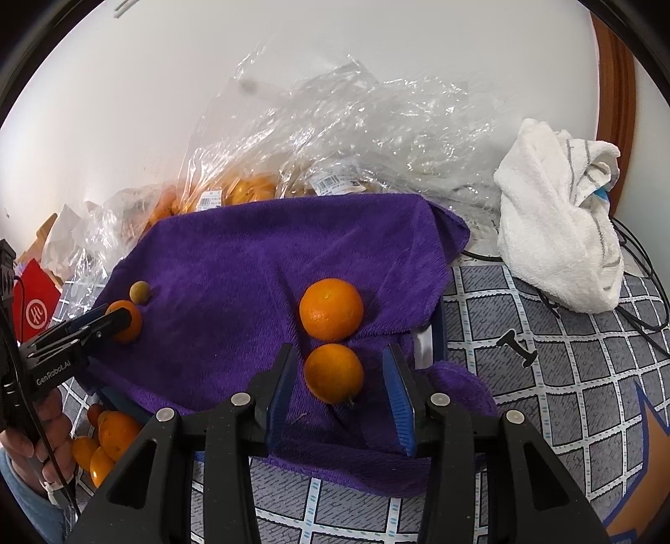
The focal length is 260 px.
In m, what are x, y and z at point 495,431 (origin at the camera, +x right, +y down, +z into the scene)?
(0.049, 0.046, 0.061)

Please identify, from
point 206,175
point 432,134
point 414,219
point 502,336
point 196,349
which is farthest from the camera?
point 206,175

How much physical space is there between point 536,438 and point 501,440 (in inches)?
0.49

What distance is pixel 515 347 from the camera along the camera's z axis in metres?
0.134

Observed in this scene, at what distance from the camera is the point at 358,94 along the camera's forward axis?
256mm

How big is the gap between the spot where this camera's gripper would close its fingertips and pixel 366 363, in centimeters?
2.3

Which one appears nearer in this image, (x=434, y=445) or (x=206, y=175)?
(x=434, y=445)

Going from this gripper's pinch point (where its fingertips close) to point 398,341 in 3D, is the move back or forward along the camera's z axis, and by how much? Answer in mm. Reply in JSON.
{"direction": "forward", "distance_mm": 22}

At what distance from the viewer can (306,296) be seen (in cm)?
15.9

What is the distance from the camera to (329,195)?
0.753 feet

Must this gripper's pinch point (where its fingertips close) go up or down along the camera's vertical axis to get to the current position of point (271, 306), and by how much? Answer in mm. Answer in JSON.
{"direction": "up", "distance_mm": 21}

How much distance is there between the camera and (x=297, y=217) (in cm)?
23.8

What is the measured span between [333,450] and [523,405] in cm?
10.8

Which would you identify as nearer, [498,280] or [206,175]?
[498,280]

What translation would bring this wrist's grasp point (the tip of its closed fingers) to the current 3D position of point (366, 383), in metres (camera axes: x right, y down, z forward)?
(0.014, 0.018, 0.008)

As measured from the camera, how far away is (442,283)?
0.143m

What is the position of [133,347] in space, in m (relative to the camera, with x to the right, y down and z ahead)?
(-0.191, 0.058, 0.178)

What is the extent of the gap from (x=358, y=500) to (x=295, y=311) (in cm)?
13.0

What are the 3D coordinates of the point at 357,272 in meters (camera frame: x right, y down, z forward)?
(0.014, -0.010, 0.201)

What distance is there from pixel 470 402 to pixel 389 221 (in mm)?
160

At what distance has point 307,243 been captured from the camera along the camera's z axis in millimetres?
234

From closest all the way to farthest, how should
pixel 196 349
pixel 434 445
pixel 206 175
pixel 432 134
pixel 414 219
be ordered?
pixel 434 445 → pixel 196 349 → pixel 414 219 → pixel 432 134 → pixel 206 175

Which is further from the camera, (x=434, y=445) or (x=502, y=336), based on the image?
(x=502, y=336)

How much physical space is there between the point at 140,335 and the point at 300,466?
19.9cm

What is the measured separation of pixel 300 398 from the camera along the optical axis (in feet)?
0.451

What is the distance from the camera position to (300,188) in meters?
0.258

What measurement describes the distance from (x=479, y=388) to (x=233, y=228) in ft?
0.852
